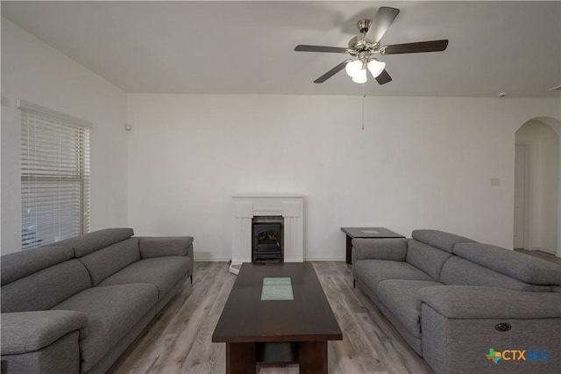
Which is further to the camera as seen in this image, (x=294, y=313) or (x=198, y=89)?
(x=198, y=89)

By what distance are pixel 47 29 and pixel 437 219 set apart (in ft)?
19.3

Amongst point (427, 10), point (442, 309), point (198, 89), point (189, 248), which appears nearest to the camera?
point (442, 309)

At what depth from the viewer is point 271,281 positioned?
2178mm

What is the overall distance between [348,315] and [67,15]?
393 centimetres

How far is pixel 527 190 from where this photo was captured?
456 centimetres

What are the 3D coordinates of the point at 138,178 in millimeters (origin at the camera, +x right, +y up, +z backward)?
(-2465, 145, -3988)

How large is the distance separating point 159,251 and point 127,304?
46.5 inches

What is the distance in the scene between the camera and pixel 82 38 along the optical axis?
2414 mm

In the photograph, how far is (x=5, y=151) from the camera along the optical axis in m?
2.13

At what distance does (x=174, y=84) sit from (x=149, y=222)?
234cm

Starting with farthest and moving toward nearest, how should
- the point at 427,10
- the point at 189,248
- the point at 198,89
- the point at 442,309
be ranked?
1. the point at 198,89
2. the point at 189,248
3. the point at 427,10
4. the point at 442,309

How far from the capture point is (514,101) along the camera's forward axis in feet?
13.5

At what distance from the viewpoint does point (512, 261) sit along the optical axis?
166cm

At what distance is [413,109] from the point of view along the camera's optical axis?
161 inches

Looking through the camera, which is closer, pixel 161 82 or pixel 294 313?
pixel 294 313

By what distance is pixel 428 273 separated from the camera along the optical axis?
2.38m

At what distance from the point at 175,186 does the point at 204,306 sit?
2.22 m

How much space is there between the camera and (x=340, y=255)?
4.07 metres

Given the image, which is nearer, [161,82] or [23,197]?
[23,197]

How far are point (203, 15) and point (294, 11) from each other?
817 mm

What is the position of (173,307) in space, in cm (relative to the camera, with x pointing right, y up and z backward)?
(-117, -132, -252)

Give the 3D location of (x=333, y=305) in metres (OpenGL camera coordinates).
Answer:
(0.59, -1.33, -2.56)
